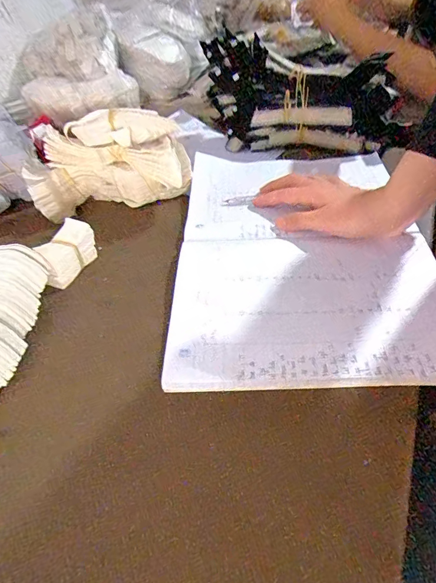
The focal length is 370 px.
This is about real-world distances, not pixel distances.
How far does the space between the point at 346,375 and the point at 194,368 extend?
0.389 ft

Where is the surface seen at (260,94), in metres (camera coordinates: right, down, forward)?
(0.058, -0.269, 0.502)

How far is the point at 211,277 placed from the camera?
0.360 m

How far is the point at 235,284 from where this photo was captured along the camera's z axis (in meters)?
0.351

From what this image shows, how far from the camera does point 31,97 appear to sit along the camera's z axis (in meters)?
0.585

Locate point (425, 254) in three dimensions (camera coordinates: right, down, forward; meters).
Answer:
(0.207, -0.036, 0.360)

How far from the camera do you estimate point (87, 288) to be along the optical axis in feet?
1.290

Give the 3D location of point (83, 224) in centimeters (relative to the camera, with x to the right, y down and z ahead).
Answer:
(-13.9, -7.0, 39.5)

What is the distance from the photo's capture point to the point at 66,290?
15.10 inches

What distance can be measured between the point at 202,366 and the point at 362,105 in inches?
15.87

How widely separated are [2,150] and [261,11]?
35.49 inches

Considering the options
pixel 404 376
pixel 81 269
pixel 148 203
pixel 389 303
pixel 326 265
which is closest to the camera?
pixel 404 376

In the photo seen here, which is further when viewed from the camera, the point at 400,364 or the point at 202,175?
the point at 202,175

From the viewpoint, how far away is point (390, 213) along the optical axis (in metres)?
0.352

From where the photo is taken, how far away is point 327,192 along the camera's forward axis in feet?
1.269

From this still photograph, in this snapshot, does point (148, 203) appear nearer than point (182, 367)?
No

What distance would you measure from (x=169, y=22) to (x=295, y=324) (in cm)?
62.8

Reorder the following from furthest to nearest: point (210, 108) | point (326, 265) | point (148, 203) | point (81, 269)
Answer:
point (210, 108), point (148, 203), point (81, 269), point (326, 265)

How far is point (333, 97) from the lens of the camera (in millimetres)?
484

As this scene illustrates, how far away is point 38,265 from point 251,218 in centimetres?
22.3

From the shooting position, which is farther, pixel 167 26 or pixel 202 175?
pixel 167 26

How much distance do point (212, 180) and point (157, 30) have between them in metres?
0.373

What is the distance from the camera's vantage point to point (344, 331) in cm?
30.9
